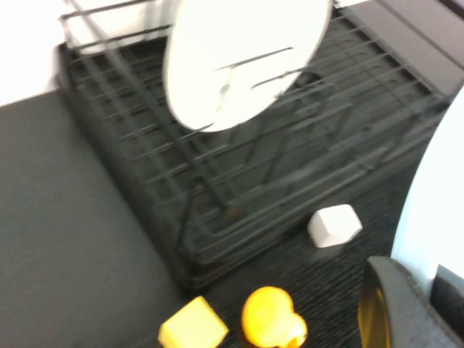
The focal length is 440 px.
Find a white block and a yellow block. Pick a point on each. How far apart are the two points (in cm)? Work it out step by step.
White block: at (334, 224), depth ≈ 43.4 cm
Yellow block: at (193, 327), depth ≈ 34.1 cm
Gap in the image plane ≈ 15.0 cm
Depth gap = 43.4 − 34.1 = 9.3 cm
Distance = √(gap in the image plane² + depth gap²) = √(15.0² + 9.3²) = 17.6 cm
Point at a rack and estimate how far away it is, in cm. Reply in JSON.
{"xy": [253, 180], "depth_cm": 47.6}
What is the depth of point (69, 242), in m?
0.399
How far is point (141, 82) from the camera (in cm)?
53.2
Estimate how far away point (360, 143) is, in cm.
54.9
